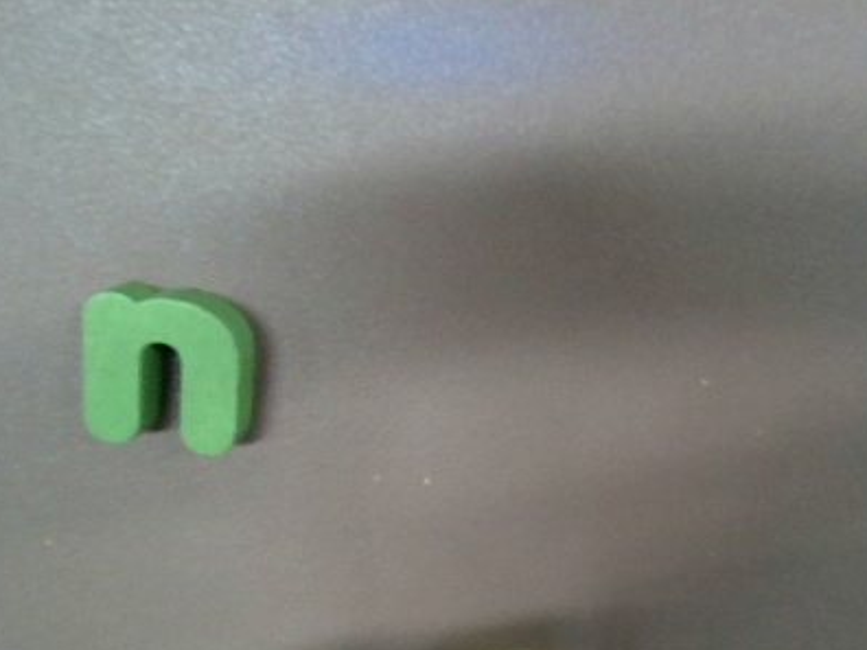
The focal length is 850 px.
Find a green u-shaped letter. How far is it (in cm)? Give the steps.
Position in the image: (136, 318)
Edges: (84, 368), (255, 368)
Span in pixels = 255 - 84 = 171 px
Physical span: about 2.5 cm
Distance from the camera = focal length * physical span / span in pixels = 850 * 2.5 / 171 = 12.4 cm
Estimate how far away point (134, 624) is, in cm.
14.9
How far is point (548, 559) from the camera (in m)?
0.149
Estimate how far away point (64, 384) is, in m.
0.136
